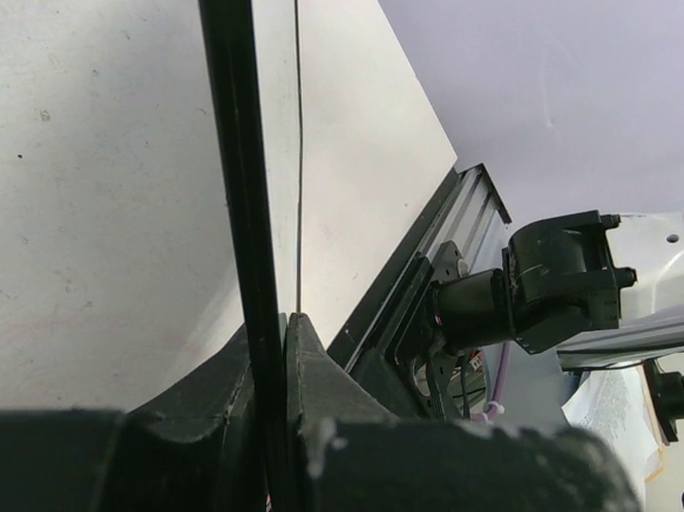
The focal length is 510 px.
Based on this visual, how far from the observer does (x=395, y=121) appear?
0.531 meters

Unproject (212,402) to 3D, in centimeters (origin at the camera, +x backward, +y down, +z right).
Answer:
(-8.0, 2.4, -2.1)

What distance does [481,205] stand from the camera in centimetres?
65.7

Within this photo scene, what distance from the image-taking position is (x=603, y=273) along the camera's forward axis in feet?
1.161

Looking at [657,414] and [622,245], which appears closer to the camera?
[622,245]

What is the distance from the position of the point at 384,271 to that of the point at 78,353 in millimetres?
267

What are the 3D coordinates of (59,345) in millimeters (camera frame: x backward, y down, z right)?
(-196, 36, -115)

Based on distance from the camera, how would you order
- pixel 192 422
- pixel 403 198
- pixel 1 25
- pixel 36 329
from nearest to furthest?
pixel 192 422 < pixel 36 329 < pixel 1 25 < pixel 403 198

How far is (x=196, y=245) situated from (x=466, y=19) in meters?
0.491

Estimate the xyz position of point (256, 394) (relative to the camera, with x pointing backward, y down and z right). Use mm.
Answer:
(-90, 25, -16)

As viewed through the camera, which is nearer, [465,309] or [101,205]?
[101,205]

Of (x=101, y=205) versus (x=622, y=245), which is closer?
(x=101, y=205)

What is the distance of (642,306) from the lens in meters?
0.360

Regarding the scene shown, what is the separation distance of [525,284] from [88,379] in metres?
0.296

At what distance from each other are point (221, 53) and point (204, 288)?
8.80 inches

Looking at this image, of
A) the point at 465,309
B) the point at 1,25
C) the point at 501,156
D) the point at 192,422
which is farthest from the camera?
the point at 501,156

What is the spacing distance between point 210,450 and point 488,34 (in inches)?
25.66

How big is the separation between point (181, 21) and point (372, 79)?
0.245 meters

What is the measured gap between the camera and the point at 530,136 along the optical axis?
2.141 feet

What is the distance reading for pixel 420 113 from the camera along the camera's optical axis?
0.595 meters

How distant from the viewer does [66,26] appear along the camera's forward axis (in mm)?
245

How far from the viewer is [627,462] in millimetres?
784

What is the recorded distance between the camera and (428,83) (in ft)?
2.177
